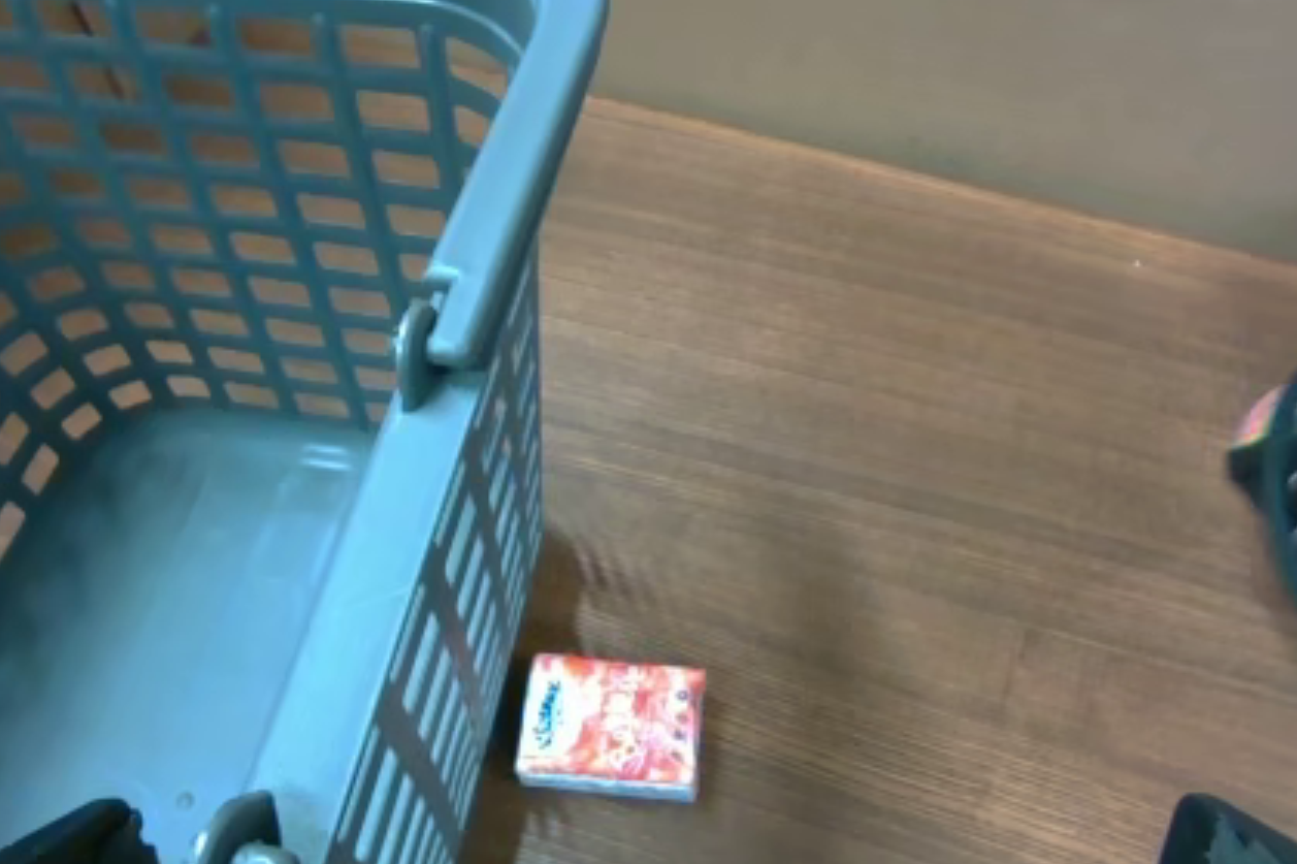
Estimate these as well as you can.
Question: To grasp the small red box at [611, 710], what opening width is needed?
Answer: 0.071 m.

Question: Checking: how far is the small red box at [611, 710] from my camera right now?
Answer: 0.411 m.

